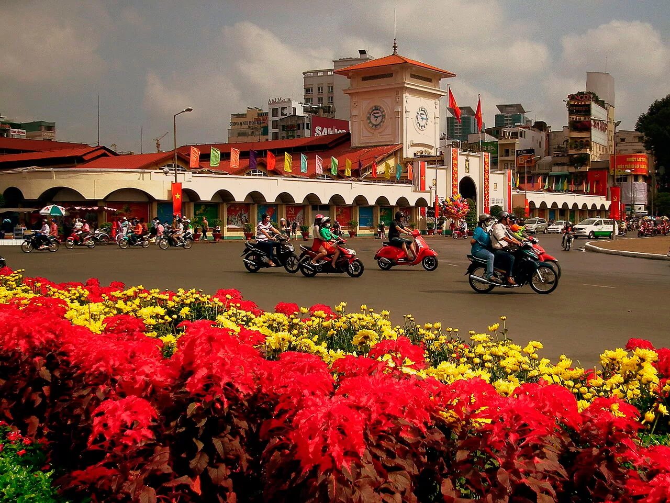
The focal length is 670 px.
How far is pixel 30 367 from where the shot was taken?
3.87 metres

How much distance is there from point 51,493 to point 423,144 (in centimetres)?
6565

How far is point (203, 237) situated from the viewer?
4278cm

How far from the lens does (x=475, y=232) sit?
43.9 feet

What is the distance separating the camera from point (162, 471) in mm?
2590

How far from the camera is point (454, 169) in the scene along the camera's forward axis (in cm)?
6331

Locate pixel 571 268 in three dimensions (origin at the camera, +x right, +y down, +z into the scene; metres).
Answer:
(7.03, 0.50, 19.94)

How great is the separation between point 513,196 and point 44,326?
243 feet

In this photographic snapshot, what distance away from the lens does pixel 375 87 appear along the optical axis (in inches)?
2601

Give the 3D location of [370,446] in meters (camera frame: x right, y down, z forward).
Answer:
(0.13, 0.73, 2.51)

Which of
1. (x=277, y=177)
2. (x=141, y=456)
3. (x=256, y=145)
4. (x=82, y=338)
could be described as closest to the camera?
(x=141, y=456)

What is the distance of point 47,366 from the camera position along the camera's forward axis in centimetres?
393

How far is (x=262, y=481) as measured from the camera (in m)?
2.76

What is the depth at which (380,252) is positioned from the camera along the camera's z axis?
62.1 ft

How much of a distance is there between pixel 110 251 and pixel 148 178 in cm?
1405

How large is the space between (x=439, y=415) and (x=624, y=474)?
2.43 feet

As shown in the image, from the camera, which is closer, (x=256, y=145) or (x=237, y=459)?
(x=237, y=459)

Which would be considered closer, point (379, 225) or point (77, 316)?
point (77, 316)

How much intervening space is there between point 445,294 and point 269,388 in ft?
33.6

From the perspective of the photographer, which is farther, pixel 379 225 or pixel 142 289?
pixel 379 225

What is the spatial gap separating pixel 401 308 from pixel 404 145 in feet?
182

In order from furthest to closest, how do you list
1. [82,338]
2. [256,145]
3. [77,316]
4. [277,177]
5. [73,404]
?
[256,145], [277,177], [77,316], [82,338], [73,404]

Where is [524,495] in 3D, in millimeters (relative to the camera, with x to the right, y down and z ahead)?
(696, 897, 2459)
